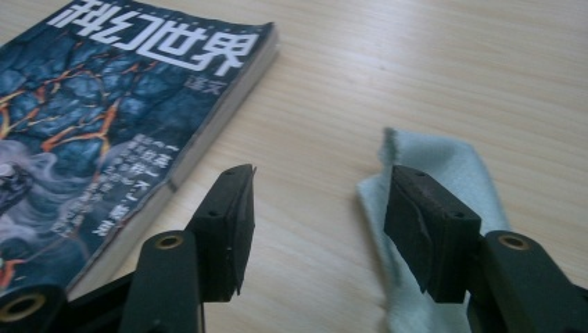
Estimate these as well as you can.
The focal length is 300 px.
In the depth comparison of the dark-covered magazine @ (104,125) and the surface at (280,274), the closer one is the surface at (280,274).
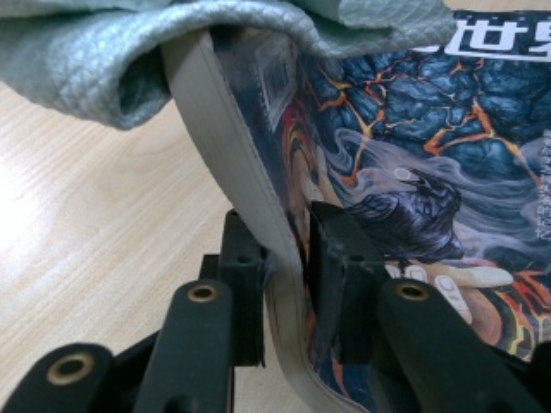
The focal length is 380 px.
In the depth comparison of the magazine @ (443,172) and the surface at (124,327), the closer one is the surface at (124,327).
